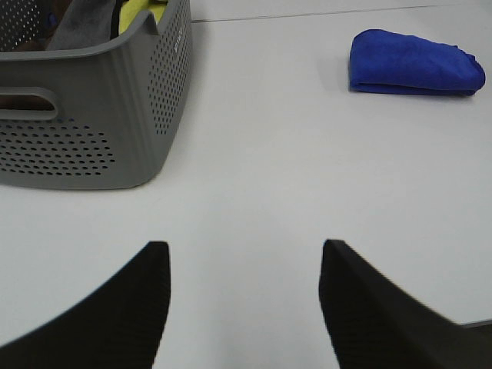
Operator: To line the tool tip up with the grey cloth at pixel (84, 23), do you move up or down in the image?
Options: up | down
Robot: up
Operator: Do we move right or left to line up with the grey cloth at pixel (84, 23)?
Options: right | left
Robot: left
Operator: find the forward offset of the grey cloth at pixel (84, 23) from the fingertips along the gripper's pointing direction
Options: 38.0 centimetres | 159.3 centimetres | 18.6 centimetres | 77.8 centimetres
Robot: 38.0 centimetres
